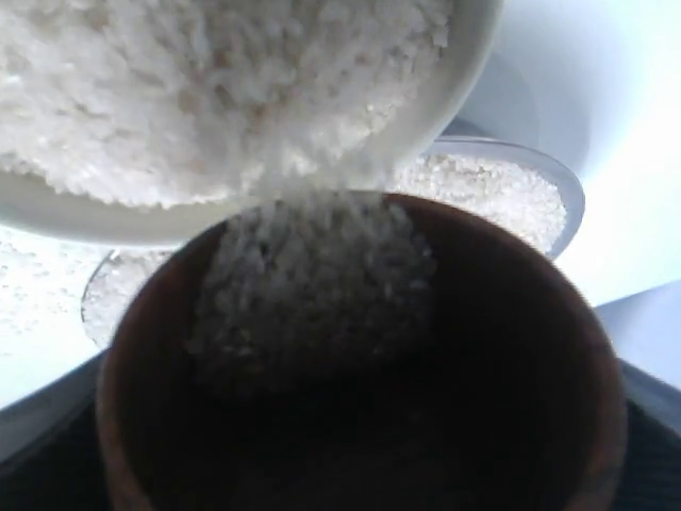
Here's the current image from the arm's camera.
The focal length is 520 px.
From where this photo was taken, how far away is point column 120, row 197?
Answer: 14.7 centimeters.
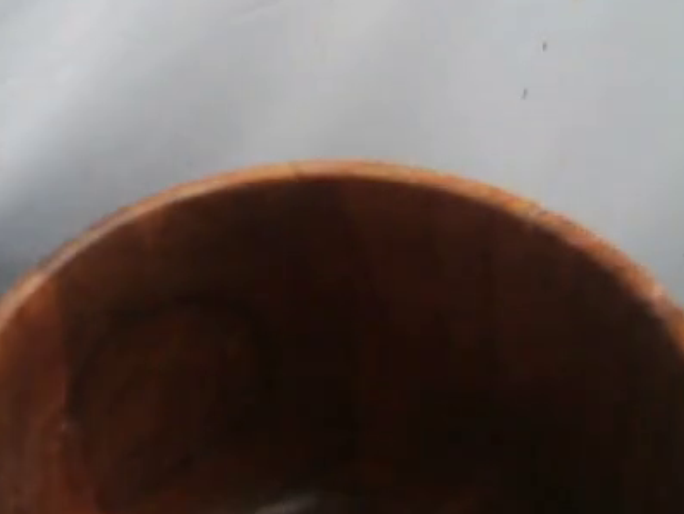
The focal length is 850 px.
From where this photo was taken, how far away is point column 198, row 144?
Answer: 63.2 centimeters.
